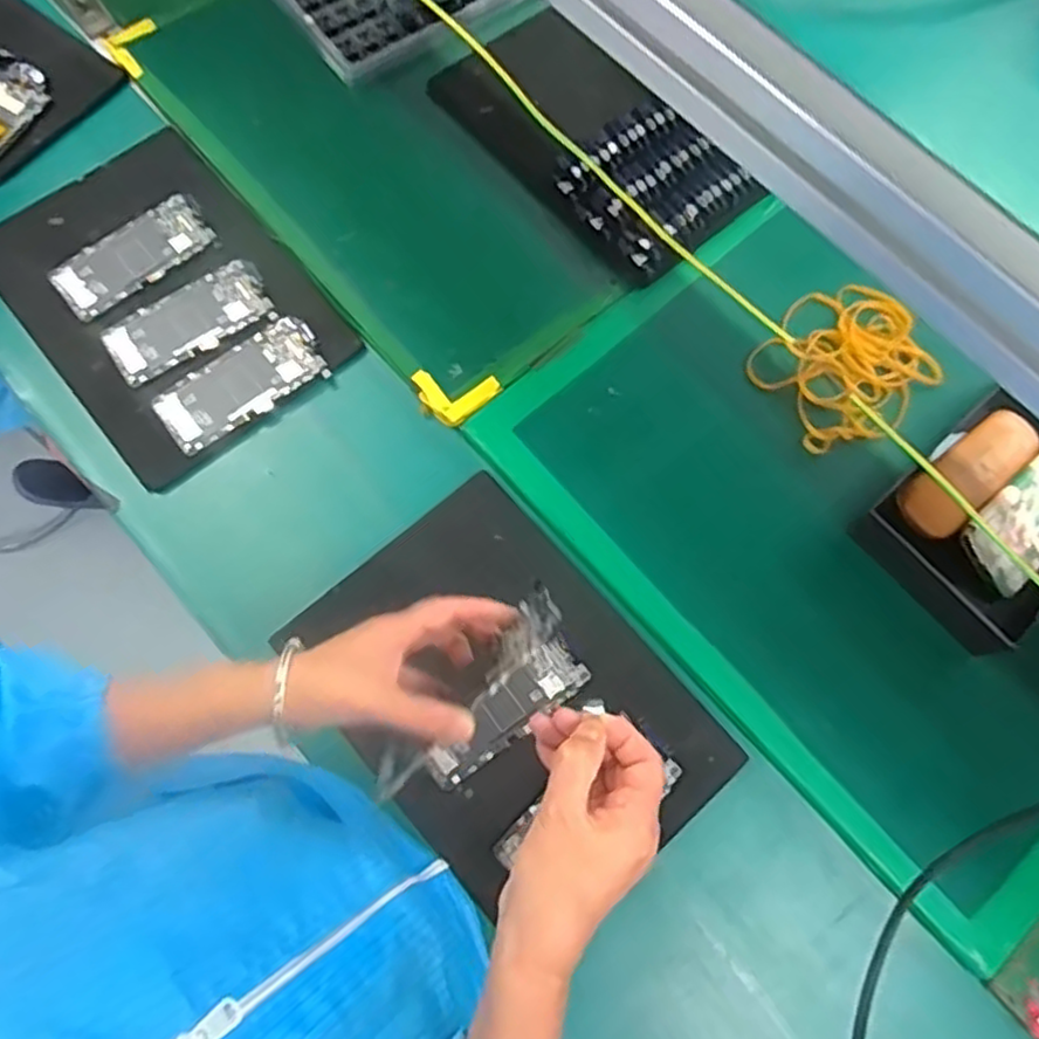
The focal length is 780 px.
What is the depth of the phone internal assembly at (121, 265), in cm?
80.2
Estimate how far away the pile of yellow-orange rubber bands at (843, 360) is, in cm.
78.0
